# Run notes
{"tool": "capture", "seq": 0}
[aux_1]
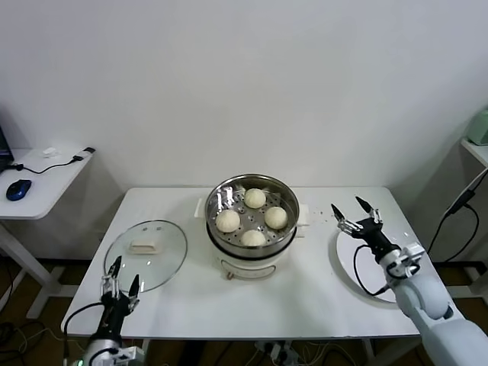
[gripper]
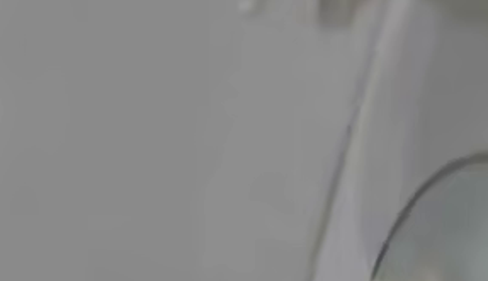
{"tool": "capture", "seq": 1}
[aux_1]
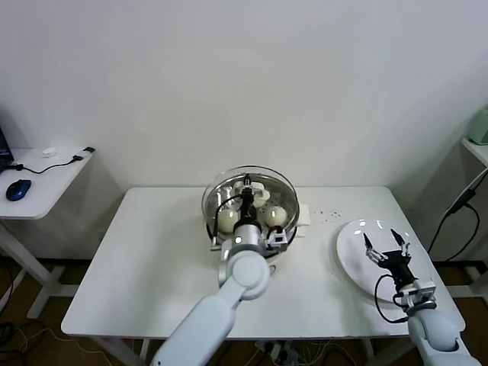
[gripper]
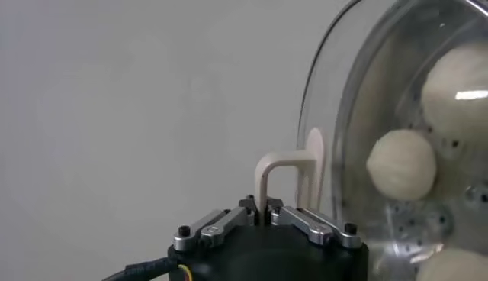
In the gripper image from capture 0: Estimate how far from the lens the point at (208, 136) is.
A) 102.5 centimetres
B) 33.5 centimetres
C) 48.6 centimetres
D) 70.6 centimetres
D)
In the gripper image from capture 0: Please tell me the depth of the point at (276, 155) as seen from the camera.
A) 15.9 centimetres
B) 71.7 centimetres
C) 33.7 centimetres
B)
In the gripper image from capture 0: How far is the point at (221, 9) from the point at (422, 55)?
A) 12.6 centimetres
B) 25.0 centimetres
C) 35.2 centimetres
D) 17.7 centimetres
B)
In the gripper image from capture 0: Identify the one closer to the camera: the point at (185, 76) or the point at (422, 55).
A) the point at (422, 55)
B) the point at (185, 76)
A)
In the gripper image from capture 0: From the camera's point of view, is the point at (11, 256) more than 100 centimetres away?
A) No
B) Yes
A)
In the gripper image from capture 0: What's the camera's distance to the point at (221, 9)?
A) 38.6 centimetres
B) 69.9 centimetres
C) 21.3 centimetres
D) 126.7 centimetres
B)
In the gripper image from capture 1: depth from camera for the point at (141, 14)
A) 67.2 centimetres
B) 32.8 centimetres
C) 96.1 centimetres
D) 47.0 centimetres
D)
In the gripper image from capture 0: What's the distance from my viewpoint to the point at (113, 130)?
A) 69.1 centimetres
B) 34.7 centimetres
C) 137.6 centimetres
A)
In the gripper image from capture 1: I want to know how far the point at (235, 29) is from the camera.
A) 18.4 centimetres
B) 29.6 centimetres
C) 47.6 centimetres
C)
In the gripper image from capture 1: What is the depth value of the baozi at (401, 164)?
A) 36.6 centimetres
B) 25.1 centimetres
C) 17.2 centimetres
B)
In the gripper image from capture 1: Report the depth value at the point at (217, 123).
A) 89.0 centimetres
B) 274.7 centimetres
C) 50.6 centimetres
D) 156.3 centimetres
C)
